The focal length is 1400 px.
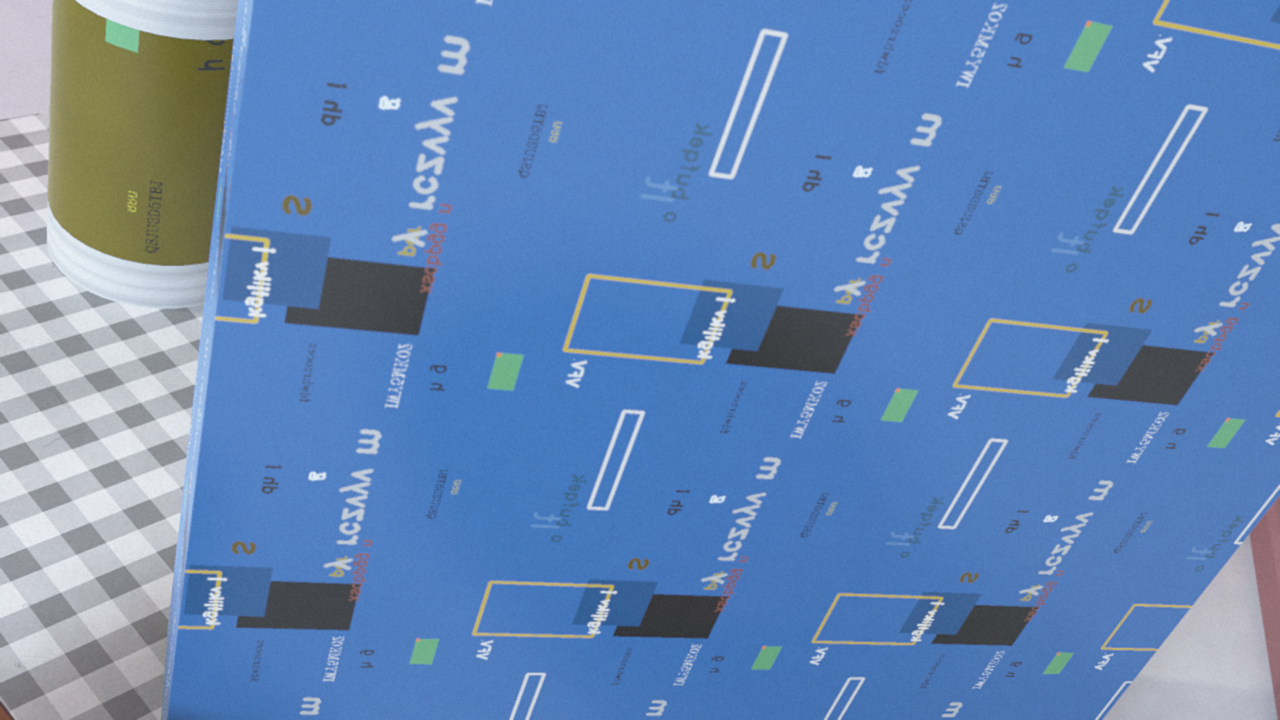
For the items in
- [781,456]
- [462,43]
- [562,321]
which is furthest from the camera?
[781,456]

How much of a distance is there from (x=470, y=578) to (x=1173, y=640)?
0.815 ft

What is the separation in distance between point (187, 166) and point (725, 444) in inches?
7.77

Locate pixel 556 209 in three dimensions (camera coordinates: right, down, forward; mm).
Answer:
(-11, -21, 191)

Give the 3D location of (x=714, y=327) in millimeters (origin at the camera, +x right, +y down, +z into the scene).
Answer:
(11, -5, 211)

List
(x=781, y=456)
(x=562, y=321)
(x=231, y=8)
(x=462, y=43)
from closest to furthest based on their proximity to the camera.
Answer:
(x=462, y=43) < (x=562, y=321) < (x=781, y=456) < (x=231, y=8)

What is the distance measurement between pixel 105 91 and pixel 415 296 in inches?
7.50

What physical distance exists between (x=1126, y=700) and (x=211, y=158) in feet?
0.926

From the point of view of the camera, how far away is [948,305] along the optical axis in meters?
0.217

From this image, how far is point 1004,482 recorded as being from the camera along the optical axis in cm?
24.9

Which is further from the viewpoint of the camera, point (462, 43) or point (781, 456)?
point (781, 456)

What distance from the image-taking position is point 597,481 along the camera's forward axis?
0.228m

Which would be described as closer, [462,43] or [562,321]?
[462,43]

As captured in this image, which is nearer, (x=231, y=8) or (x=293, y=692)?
(x=293, y=692)

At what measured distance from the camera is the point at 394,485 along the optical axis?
22.0 cm

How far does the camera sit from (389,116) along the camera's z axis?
6.96 inches

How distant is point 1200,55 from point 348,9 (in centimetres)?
11.6

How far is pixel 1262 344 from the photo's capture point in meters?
0.238

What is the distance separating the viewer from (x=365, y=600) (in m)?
0.237

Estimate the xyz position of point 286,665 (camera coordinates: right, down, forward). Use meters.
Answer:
(-0.062, 0.053, 0.244)

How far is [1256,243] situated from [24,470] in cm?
27.1

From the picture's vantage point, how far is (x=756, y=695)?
0.278 m

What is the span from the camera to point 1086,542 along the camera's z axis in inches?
10.46
